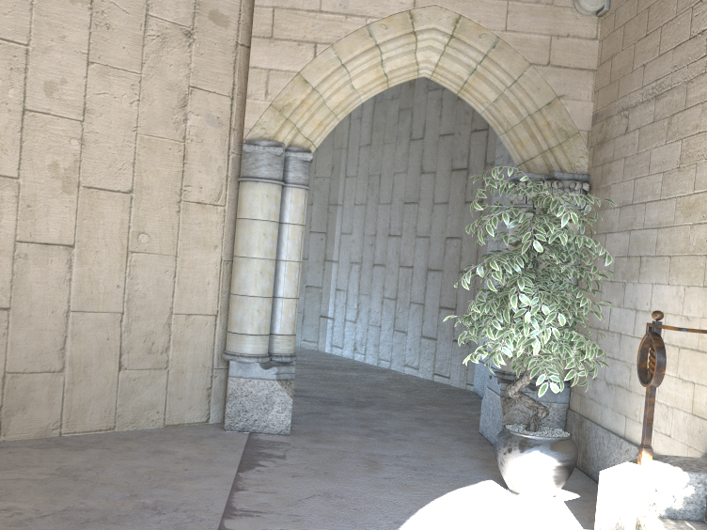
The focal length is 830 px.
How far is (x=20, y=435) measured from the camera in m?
4.29

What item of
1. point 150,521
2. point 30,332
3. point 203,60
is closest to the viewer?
point 150,521

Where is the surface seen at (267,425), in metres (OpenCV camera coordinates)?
(-0.52, 0.97, 5.01)

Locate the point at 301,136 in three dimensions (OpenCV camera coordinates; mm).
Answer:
(-328, -805, 5229)

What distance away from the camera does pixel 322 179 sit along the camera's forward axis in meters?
10.2

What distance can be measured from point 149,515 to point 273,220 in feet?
7.25

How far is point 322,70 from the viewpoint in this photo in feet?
16.7

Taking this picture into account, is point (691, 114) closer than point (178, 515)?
No

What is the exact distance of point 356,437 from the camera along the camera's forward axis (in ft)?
16.9

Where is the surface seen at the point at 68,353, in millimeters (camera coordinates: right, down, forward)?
(-1548, 482, 4460)

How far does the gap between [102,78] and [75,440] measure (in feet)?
6.45

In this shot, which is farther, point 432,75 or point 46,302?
point 432,75

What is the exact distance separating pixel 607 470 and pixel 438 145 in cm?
542

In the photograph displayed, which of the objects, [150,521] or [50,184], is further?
[50,184]

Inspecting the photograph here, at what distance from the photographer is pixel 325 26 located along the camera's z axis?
16.7ft

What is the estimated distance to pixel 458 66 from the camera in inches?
208

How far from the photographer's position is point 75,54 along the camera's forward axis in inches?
173

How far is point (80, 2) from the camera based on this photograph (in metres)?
4.40

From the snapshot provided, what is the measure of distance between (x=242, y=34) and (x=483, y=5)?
149 centimetres

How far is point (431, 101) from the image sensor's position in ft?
28.2

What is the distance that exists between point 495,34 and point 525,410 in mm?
2306

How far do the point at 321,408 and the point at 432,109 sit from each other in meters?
3.78

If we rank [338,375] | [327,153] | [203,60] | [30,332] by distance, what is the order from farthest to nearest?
[327,153], [338,375], [203,60], [30,332]
